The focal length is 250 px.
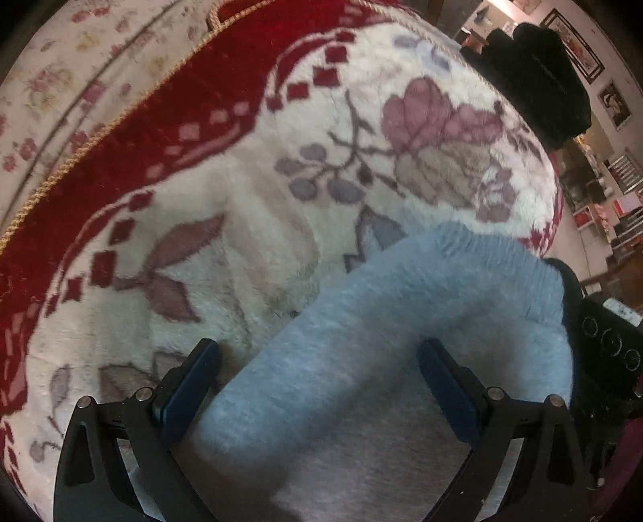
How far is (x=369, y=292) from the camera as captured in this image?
10.4cm

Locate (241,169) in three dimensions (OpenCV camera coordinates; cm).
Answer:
(-6.1, -7.9, 17.6)

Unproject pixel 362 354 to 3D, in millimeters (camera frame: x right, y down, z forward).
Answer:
(17, 34, 94)

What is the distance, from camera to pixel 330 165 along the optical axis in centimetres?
20.0

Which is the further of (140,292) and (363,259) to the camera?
(363,259)

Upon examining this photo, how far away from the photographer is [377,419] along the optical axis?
0.280 feet

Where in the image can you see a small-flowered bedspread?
(60, 80)

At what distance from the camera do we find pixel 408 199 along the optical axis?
0.696 ft

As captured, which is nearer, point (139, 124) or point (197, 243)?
point (197, 243)

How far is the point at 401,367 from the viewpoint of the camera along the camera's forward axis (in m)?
0.097

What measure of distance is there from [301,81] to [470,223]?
226mm

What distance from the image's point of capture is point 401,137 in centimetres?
20.7

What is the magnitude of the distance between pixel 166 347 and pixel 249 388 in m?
0.060

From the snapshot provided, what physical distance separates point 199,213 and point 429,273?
0.478 ft

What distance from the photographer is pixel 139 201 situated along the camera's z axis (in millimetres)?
147

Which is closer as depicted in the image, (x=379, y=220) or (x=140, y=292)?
(x=140, y=292)

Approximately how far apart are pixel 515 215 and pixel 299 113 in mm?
247

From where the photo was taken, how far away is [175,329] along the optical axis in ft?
0.373
